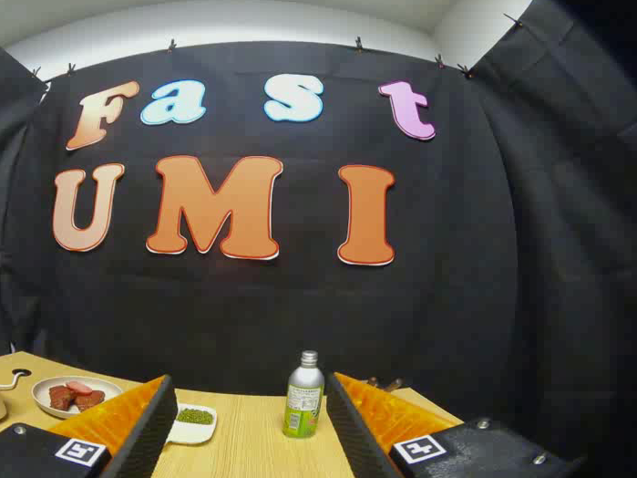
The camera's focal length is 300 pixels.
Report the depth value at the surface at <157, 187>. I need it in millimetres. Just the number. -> 779
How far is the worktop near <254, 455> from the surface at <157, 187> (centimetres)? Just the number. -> 81.8
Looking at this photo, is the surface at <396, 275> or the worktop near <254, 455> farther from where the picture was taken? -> surface at <396, 275>
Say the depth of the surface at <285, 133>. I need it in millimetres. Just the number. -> 842
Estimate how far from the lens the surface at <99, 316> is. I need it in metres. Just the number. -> 0.705
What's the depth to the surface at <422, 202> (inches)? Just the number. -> 33.9
